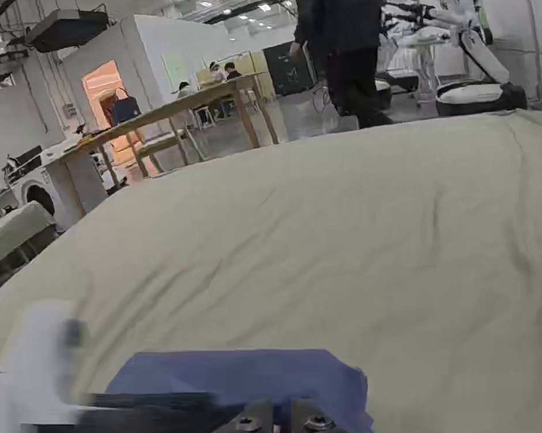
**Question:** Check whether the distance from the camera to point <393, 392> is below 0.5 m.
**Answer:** yes

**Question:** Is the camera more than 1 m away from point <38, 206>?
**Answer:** yes

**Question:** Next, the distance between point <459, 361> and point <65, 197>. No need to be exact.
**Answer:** 2.8 m

